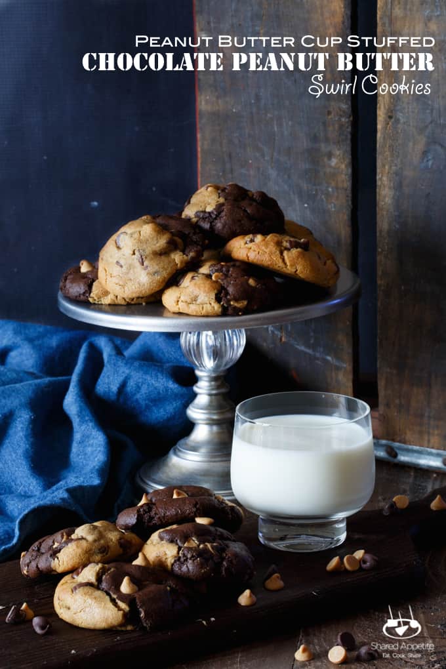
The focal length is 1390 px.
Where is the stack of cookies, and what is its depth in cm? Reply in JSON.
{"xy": [206, 258], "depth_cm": 94.7}
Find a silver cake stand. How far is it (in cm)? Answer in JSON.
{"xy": [210, 374], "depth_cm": 102.5}
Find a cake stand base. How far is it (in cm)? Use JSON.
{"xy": [206, 420], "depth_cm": 102.2}
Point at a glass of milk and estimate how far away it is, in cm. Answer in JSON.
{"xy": [303, 466], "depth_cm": 83.1}
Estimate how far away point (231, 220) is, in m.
0.951
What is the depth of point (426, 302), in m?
1.036
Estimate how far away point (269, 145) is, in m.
1.095
